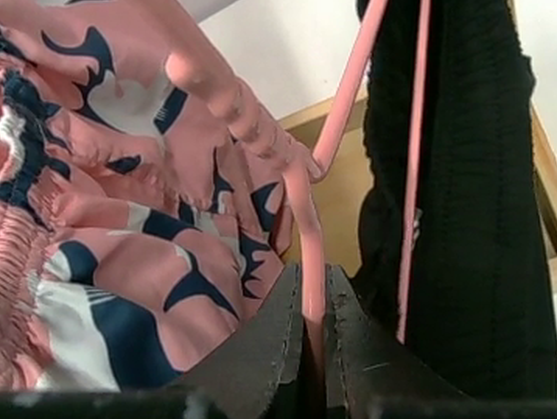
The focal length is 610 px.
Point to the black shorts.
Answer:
(473, 179)

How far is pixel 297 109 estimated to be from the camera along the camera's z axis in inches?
27.31

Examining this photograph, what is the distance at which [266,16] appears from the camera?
2.538 ft

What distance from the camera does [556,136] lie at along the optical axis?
0.564 metres

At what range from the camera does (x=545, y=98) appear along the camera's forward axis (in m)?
0.583
